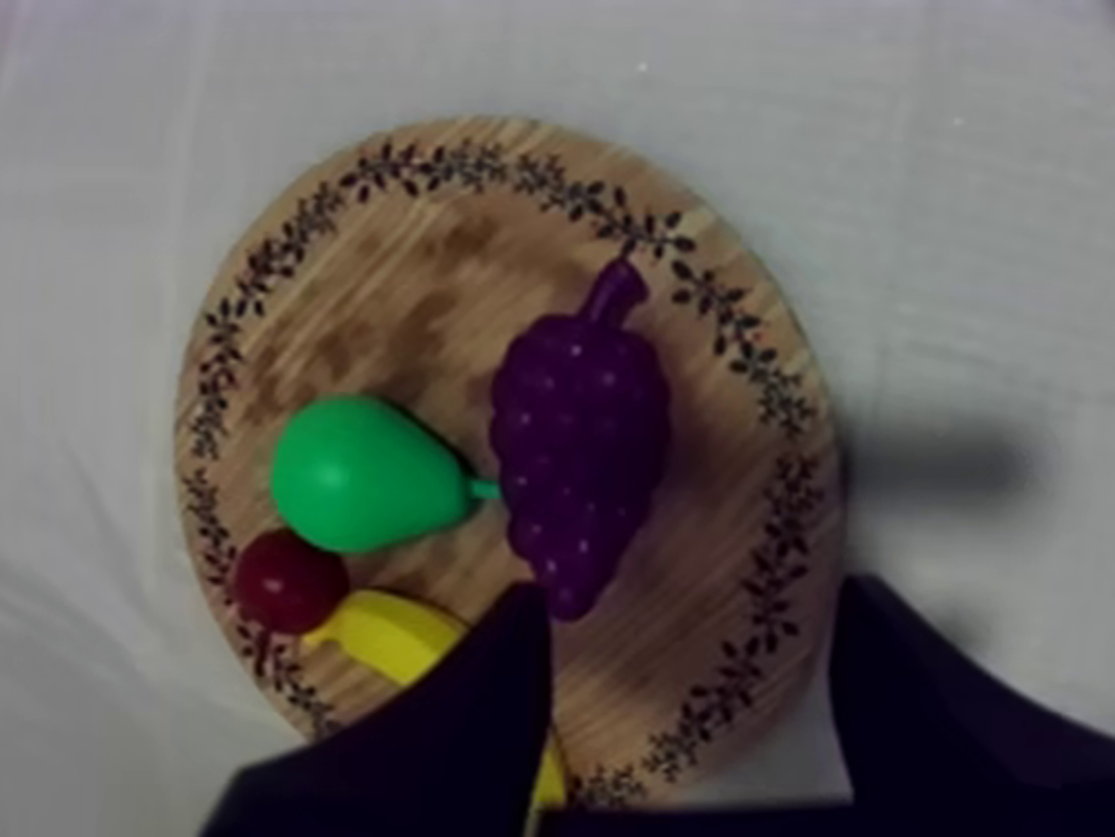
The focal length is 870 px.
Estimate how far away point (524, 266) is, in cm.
35.4
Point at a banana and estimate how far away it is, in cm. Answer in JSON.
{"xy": [397, 635], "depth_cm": 35.2}
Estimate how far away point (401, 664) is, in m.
0.350
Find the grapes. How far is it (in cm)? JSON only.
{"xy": [577, 446], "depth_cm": 30.8}
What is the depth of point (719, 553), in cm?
35.0
